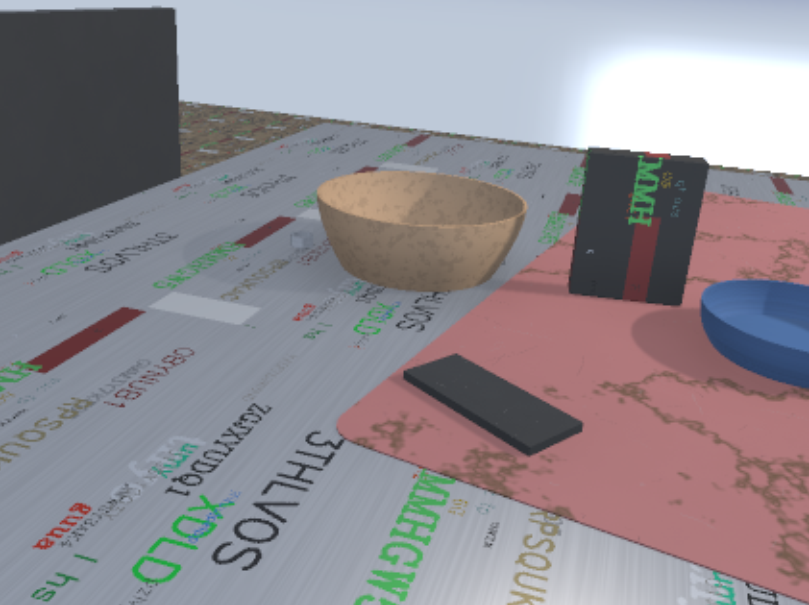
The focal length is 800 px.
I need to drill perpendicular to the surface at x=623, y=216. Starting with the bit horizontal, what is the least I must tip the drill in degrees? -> 0
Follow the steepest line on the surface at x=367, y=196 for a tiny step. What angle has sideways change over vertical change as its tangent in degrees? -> 17
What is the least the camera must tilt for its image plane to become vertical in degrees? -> 22
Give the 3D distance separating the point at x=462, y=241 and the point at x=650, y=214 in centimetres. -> 10
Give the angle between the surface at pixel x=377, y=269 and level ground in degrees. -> 64
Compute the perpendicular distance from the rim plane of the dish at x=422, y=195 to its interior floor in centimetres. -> 3
